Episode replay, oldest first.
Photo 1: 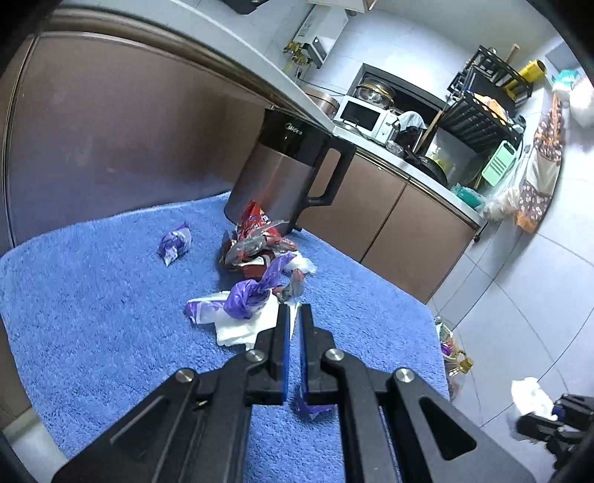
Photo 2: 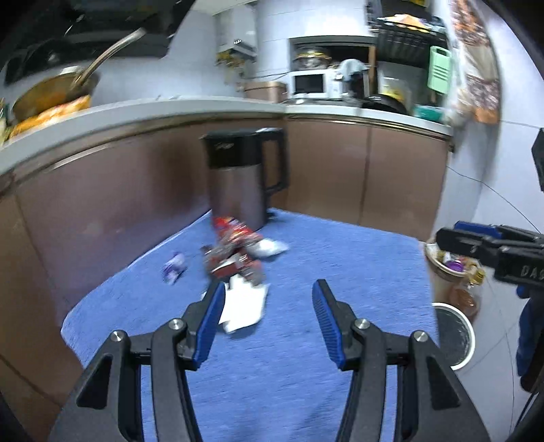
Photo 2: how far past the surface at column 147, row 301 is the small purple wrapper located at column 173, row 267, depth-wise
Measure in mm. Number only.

50

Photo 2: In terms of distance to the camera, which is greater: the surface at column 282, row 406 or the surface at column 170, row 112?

surface at column 170, row 112

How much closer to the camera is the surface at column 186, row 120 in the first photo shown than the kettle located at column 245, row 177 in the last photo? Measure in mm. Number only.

137

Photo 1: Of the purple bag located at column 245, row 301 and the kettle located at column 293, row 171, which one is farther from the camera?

kettle

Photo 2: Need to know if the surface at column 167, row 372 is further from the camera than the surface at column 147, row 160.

no

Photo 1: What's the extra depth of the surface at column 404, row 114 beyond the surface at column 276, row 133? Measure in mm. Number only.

684

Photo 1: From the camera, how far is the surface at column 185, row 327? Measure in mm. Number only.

200

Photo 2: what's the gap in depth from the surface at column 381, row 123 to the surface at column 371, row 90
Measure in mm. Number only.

260

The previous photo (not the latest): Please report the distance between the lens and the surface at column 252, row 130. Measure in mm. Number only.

499

